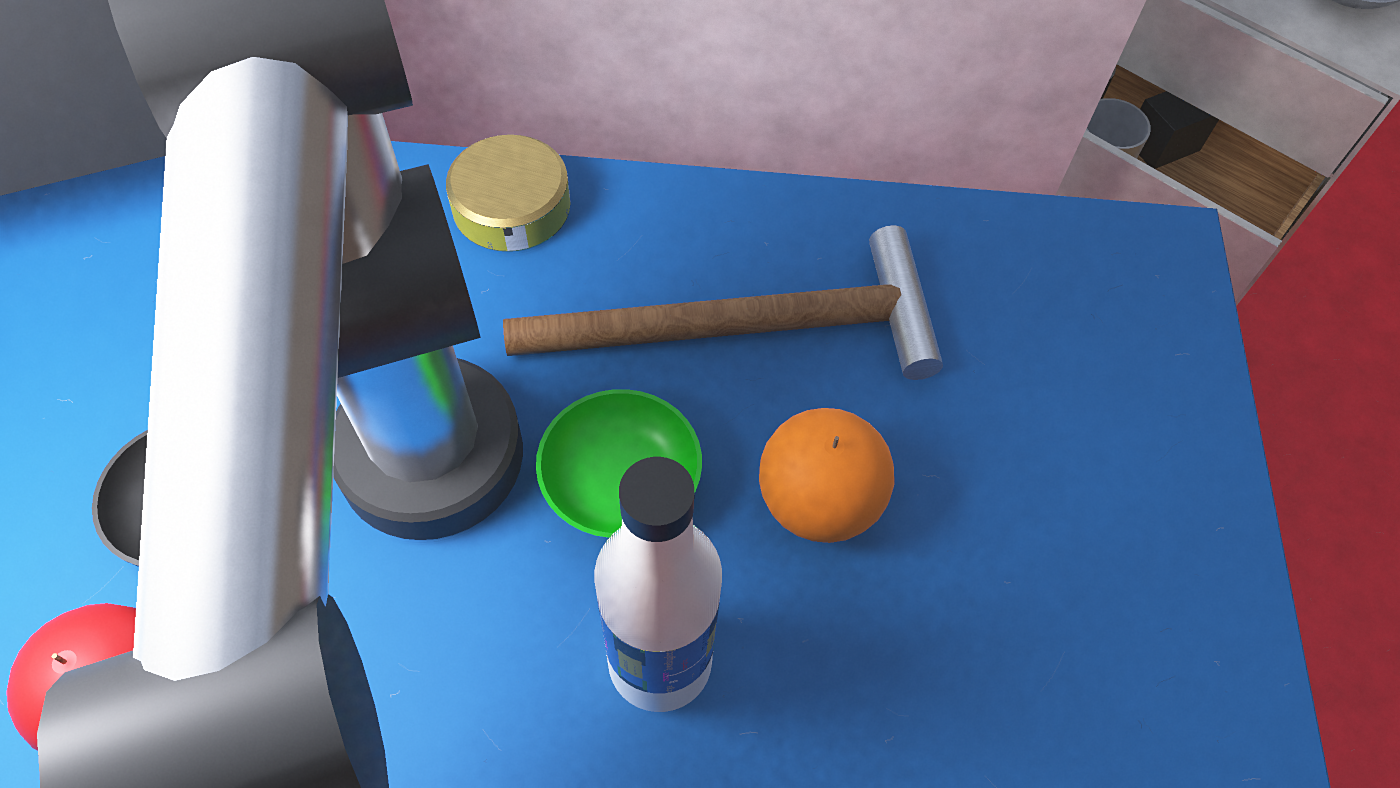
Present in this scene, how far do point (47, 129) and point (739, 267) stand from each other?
1.463 ft

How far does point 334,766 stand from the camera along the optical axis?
0.38m

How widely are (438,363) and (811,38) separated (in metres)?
0.68

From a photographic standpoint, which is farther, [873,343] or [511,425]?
[873,343]

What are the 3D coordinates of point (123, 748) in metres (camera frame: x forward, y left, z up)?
(0.369, 0.194, -0.119)

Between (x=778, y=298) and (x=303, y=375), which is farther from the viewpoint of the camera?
(x=778, y=298)

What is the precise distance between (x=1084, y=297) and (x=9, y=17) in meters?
0.69

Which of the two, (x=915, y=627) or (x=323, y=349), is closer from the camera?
(x=323, y=349)

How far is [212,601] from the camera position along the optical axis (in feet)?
1.27

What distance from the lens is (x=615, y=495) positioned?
26.74 inches

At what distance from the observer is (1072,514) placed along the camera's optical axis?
0.69 metres

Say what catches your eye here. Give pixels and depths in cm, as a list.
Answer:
- bowl [604, 452]: 69.4 cm
- hammer [757, 315]: 72.6 cm

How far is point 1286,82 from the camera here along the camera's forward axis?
4.177 ft

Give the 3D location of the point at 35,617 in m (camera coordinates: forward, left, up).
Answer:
(0.635, 0.386, -0.130)

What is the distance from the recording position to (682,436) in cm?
68.7

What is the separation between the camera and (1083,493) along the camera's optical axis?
0.69m

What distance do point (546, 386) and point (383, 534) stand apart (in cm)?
14.0

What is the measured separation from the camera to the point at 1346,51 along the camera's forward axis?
1.24 metres
